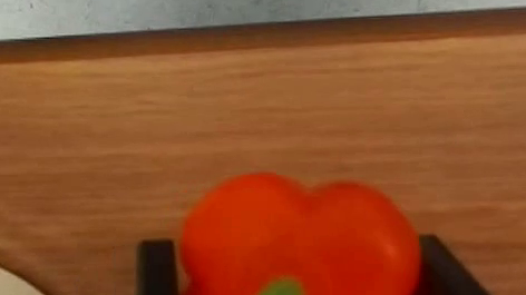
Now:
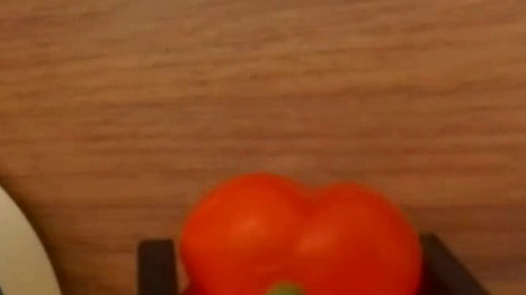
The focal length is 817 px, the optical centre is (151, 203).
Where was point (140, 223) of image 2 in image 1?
out of view
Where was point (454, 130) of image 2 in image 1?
hidden
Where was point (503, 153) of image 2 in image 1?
hidden
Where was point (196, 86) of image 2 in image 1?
hidden
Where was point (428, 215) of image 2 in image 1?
out of view
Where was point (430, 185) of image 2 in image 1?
out of view
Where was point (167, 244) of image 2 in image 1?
on the gripper
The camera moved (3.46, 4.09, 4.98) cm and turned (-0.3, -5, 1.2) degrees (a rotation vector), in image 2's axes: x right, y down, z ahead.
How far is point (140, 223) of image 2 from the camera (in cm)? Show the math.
In image 1: out of view, so can't triangulate
Depth ≈ 23.0 cm
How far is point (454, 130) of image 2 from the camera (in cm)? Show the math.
In image 1: hidden, so can't triangulate
Depth ≈ 20.6 cm
